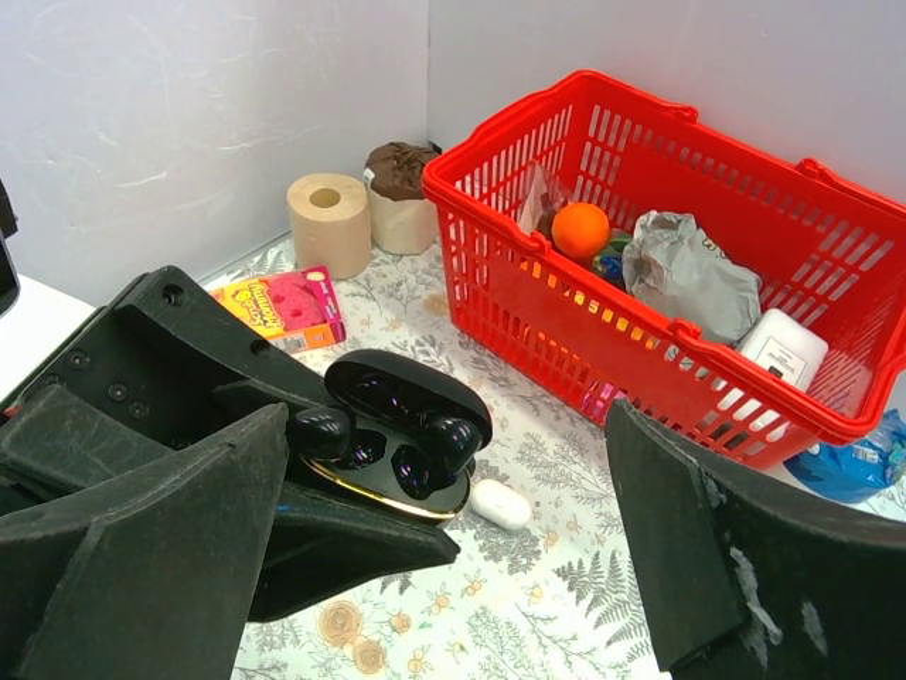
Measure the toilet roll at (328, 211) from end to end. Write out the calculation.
Physical size ≈ 14.3 cm
Endpoints: (323, 173), (338, 278)
Size in pixels = √((338 − 323)² + (278 − 173)²) = 106 px
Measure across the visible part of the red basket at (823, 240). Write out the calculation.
Physical size ≈ 36.3 cm
Endpoints: (598, 422), (723, 136)
Size in pixels = √((723 − 598)² + (422 − 136)²) = 312 px
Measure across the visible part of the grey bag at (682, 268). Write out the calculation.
Physical size ≈ 16.8 cm
Endpoints: (634, 238), (759, 316)
Size in pixels = √((759 − 634)² + (316 − 238)²) = 147 px
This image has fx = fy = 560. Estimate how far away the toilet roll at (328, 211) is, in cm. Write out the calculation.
Distance = focal length × physical size / size in pixels = 560 × 14.3 / 106 = 75.5 cm
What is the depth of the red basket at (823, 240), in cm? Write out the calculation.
Distance = focal length × physical size / size in pixels = 560 × 36.3 / 312 = 65.2 cm
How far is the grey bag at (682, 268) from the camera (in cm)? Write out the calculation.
Distance = focal length × physical size / size in pixels = 560 × 16.8 / 147 = 64.0 cm
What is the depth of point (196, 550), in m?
0.10
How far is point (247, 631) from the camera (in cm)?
51.5
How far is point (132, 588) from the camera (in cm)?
7.6
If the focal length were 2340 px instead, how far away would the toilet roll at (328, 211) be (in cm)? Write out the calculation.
Distance = focal length × physical size / size in pixels = 2340 × 14.3 / 106 = 315.7 cm
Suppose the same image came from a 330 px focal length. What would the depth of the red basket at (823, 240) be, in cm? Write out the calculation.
Distance = focal length × physical size / size in pixels = 330 × 36.3 / 312 = 38.4 cm
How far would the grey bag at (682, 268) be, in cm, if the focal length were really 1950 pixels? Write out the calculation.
Distance = focal length × physical size / size in pixels = 1950 × 16.8 / 147 = 222.9 cm
